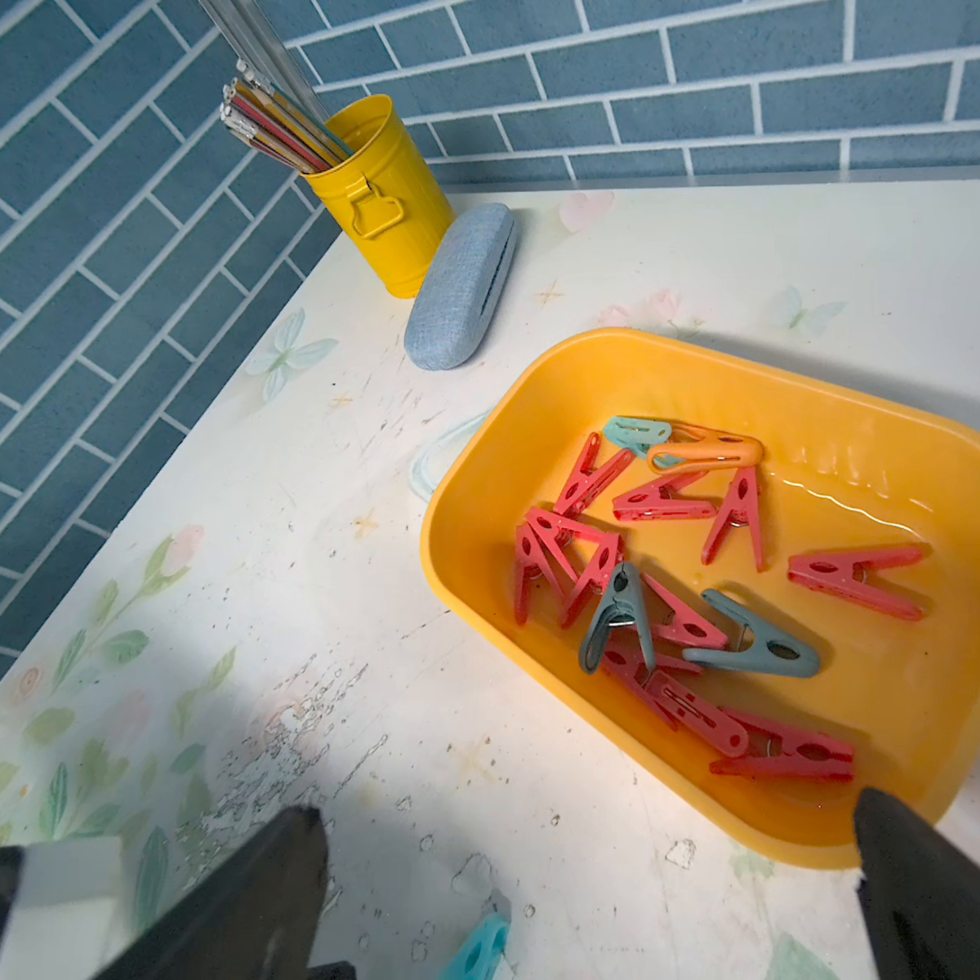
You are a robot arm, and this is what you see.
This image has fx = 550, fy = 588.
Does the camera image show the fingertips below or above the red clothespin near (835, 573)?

Below.

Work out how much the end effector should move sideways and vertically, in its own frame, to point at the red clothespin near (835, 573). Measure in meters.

Right: 0.121 meters, then down: 0.052 meters.

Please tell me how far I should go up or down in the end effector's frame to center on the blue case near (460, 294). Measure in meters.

Up: 0.036 meters.

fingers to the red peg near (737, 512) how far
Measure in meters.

About 0.219 meters.

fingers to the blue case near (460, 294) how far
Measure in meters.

About 0.400 meters.

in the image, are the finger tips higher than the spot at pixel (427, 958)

Yes.

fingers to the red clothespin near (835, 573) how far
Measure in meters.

About 0.204 meters.

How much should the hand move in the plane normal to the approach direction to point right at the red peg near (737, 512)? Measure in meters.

Right: 0.085 meters, then down: 0.044 meters.

